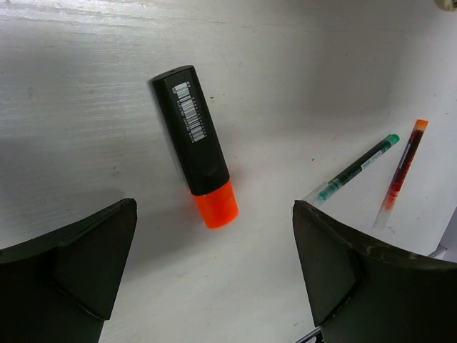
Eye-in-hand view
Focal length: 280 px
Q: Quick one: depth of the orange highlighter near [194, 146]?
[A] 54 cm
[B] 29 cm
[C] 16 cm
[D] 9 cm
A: [C] 16 cm
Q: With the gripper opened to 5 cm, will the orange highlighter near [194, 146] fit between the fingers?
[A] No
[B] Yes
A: [B] Yes
